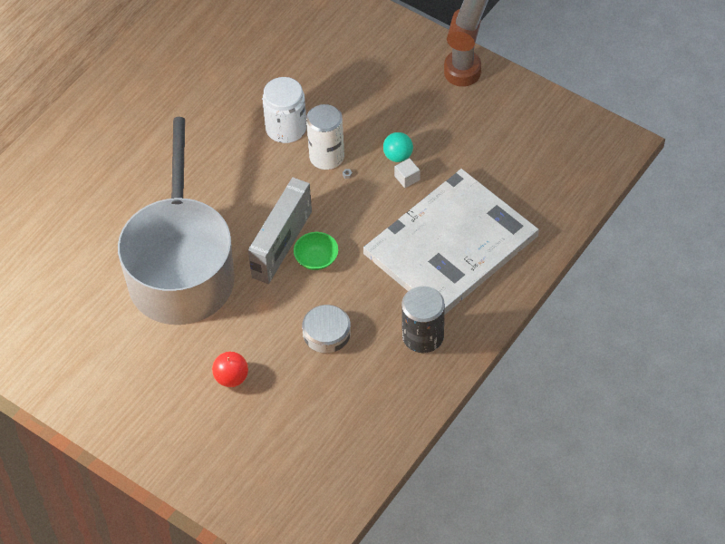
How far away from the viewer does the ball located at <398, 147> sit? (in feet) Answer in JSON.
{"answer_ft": 11}
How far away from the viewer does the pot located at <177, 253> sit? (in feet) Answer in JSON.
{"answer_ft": 11}
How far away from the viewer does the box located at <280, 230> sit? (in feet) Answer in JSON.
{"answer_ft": 11}
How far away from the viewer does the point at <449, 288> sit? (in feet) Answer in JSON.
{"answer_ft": 11}
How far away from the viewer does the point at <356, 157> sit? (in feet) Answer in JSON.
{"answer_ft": 11}
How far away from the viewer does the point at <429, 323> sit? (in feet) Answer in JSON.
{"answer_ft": 10}
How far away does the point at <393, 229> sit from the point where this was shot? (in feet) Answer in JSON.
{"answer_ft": 11}
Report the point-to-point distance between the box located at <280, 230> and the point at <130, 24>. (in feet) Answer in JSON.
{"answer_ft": 2}
